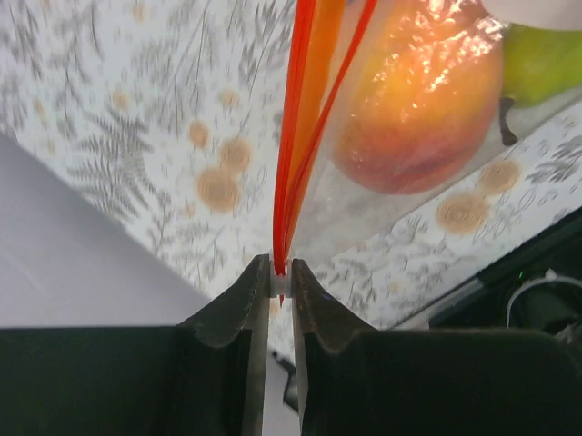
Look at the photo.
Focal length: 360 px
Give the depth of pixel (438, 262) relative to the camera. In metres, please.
0.324 metres
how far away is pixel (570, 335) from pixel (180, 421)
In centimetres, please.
26.5 centimetres
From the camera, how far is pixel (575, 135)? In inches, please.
10.0 inches
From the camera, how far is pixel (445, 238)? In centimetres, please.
31.2 centimetres
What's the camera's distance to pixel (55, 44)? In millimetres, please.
319 millimetres
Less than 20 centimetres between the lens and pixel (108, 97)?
no
